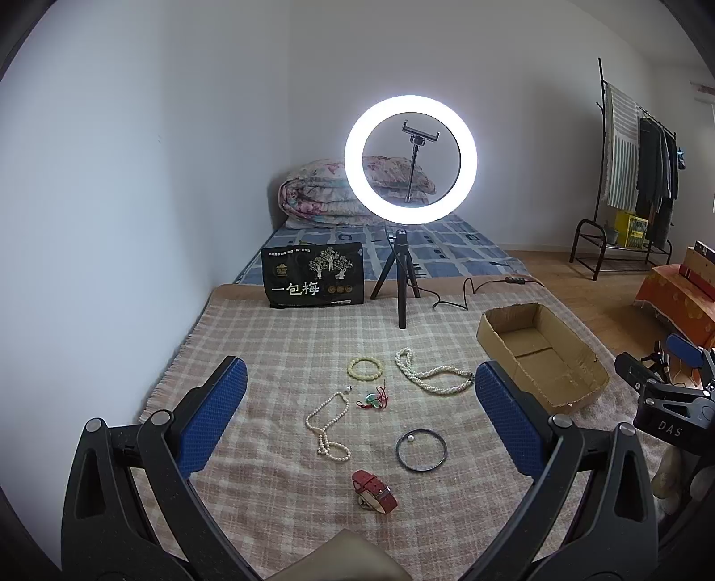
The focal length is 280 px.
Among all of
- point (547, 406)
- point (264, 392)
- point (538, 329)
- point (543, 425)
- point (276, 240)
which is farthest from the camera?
point (276, 240)

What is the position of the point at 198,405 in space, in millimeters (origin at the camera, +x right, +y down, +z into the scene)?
(-52, 40, 72)

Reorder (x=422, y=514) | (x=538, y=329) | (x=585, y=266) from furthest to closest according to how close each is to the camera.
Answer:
(x=585, y=266) > (x=538, y=329) > (x=422, y=514)

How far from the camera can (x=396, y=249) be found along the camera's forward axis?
1.887 ft

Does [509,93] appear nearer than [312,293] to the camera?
No

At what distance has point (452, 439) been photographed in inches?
12.78

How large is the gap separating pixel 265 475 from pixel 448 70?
2.010 metres

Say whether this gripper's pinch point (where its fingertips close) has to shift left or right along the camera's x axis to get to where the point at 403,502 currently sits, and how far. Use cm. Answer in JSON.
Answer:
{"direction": "right", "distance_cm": 5.3}

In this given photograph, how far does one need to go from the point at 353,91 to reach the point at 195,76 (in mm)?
1193

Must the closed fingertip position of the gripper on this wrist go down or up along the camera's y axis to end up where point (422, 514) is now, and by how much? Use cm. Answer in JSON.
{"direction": "down", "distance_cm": 23.7}

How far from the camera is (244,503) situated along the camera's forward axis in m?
0.234

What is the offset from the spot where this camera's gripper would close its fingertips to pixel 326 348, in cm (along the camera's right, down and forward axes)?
(-6.0, 9.1, 38.0)

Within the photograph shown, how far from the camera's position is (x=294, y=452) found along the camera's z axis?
313 millimetres

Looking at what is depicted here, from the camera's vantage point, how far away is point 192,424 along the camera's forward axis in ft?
0.215

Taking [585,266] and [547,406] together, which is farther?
[585,266]

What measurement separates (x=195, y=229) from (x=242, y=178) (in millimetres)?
370

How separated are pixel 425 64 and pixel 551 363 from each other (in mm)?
1746

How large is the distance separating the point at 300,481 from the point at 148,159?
0.588 m

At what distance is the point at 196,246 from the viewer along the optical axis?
590 mm

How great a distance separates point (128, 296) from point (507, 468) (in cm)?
63.7

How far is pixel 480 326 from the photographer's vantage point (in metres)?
0.494

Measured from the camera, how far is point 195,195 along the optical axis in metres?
0.565

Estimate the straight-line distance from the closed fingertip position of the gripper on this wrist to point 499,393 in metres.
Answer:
0.069

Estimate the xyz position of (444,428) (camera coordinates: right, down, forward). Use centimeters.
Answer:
(12.4, 21.0, 34.2)

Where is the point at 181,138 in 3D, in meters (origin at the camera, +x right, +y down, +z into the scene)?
(-0.399, -0.324, 0.462)

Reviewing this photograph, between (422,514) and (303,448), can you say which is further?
(303,448)

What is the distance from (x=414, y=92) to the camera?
54.38 inches
